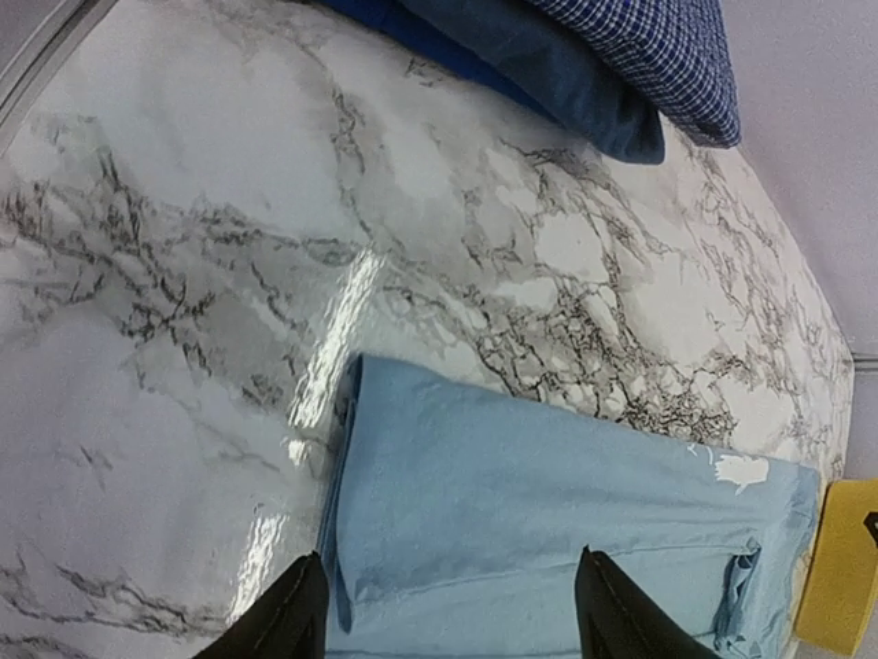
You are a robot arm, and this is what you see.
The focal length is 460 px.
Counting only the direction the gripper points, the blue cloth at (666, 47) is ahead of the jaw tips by 5.4 inches.
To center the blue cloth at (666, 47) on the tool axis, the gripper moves 3.7 inches to the right and 5.4 inches up.
